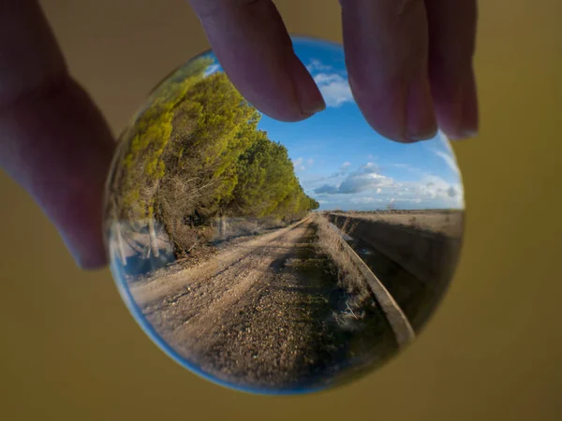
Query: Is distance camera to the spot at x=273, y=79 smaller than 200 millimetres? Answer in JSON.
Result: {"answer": true}
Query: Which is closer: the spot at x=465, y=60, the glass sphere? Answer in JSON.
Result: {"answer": "glass sphere"}
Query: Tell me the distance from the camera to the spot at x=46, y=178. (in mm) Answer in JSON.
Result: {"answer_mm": 170}
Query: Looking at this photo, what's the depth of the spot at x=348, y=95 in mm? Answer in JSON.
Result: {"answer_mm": 122}
